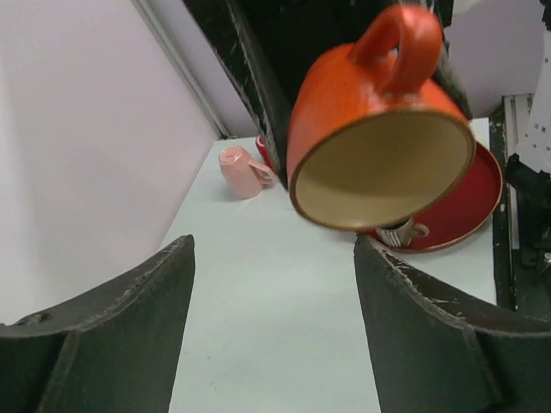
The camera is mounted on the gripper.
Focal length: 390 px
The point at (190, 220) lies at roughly 959 mm from the camera.
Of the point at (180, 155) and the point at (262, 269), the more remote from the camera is the point at (180, 155).
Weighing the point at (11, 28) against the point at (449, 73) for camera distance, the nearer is the point at (449, 73).
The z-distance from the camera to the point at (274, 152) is 161 mm.
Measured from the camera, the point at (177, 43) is 993 mm away.
